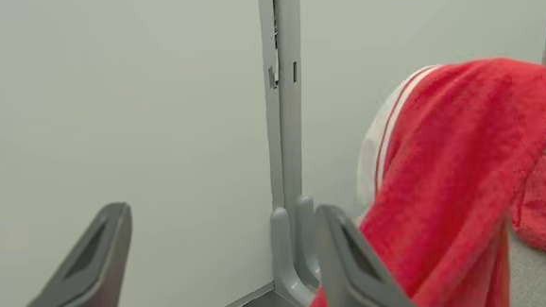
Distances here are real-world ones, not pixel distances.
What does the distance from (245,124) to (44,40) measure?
348 millimetres

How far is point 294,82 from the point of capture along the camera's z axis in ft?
2.81

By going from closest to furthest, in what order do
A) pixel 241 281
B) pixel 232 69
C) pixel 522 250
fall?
pixel 522 250, pixel 232 69, pixel 241 281

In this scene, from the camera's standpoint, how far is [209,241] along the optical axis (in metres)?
0.81

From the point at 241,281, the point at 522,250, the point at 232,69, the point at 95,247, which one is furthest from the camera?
the point at 241,281

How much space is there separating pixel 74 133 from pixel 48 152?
0.04 meters

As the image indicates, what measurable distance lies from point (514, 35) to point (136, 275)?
1.13 meters

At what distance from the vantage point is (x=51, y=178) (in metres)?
0.61

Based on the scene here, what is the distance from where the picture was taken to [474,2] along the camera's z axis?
114.3 cm

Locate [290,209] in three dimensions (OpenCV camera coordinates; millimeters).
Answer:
(36, 111, 922)

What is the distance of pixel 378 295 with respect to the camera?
0.302 ft

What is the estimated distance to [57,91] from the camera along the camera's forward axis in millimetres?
593

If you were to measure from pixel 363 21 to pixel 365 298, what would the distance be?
895 mm

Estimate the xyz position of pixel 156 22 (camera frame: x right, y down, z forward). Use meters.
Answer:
(-0.165, -0.185, 0.666)

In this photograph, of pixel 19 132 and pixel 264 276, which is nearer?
pixel 19 132

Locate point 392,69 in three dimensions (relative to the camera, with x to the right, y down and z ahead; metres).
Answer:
(0.243, -0.169, 1.019)

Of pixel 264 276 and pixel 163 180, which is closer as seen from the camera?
pixel 163 180

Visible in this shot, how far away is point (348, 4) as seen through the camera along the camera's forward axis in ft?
2.95

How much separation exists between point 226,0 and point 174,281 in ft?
1.53

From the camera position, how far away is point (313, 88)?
0.89 m

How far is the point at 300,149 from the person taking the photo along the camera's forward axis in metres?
0.91

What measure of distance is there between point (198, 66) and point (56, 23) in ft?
0.72
